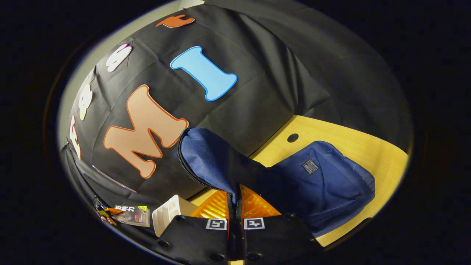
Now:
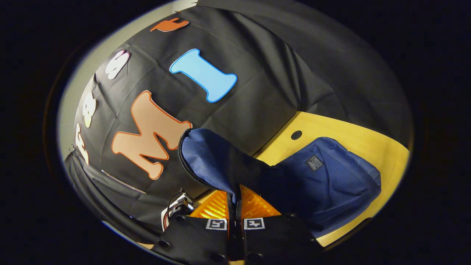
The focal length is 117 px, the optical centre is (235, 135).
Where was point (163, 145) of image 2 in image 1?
[157, 142]
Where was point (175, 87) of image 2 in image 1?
[174, 84]
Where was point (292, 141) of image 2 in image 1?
[288, 143]
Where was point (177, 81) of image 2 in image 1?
[176, 77]
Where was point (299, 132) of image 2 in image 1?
[296, 135]
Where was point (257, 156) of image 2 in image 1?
[253, 157]
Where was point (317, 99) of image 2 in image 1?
[314, 104]
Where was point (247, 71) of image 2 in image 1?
[247, 72]
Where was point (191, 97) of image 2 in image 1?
[189, 94]
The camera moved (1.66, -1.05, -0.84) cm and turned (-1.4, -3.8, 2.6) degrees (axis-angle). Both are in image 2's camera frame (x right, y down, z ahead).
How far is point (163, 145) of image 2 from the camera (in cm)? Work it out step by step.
In image 1: (157, 142)
Lens distortion: too large to triangulate
Estimated depth ≈ 41.5 cm
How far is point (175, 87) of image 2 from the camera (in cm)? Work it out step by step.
In image 1: (174, 84)
Lens distortion: too large to triangulate
Estimated depth ≈ 39.0 cm
